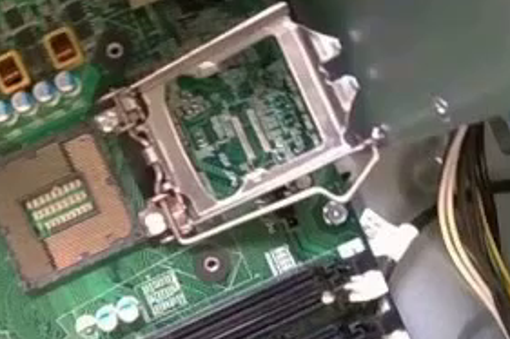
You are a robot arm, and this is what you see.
A gripper closing on the square processor socket near (x=53, y=198) needs an opening of about 1.6 inches.
The camera is separated from the square processor socket near (x=53, y=198) by 9.1 inches.
